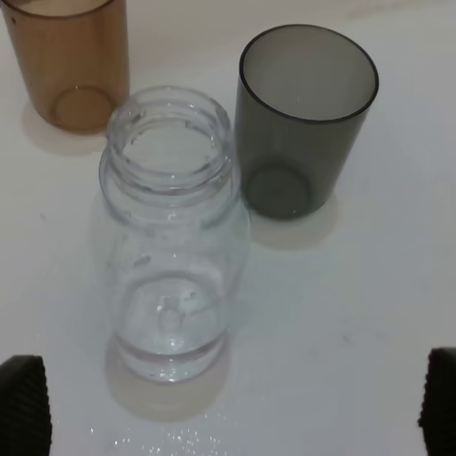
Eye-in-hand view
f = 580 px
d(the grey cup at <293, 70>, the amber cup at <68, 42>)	13.0 centimeters.
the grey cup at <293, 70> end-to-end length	11.0 centimeters.
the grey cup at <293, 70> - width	6.8 centimeters.
